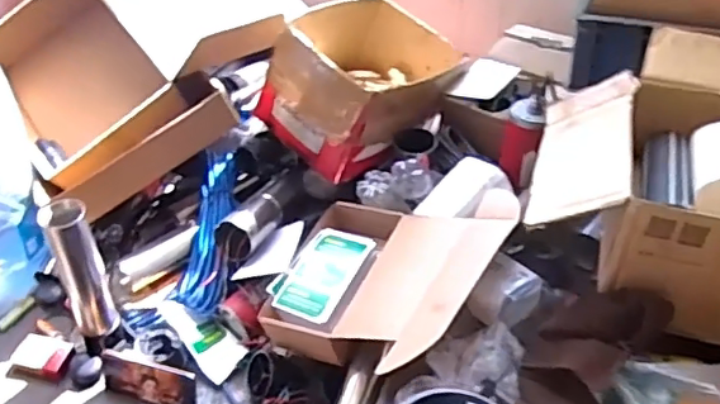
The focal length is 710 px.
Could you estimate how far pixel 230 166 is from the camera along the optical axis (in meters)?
1.305

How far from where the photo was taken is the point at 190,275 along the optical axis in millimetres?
1195

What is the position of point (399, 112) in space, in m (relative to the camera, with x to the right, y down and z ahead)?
(0.068, -0.161, 1.279)

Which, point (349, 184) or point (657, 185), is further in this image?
point (349, 184)

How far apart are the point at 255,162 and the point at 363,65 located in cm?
34.8

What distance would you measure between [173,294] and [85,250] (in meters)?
0.197

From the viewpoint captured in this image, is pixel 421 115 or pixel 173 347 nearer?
pixel 173 347

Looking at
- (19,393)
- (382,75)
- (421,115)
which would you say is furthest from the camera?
(382,75)

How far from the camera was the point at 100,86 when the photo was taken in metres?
1.472

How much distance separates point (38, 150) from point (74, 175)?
98 mm

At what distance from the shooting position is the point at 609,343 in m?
0.861

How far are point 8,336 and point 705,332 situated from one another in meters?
1.099

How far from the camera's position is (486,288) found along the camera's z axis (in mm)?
982

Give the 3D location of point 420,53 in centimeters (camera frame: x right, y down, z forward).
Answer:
(11.9, -30.3, 146.1)

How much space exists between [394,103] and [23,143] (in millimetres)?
665

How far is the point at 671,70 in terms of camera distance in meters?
1.067

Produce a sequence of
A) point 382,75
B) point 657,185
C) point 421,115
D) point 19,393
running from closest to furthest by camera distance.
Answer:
point 657,185, point 19,393, point 421,115, point 382,75

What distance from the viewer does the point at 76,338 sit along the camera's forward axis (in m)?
1.148

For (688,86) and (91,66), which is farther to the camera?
(91,66)

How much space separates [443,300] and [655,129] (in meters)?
0.410

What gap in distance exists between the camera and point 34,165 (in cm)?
120.7

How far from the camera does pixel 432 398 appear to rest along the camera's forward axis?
394 mm

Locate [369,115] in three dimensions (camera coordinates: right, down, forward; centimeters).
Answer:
(1.3, -14.7, 121.5)
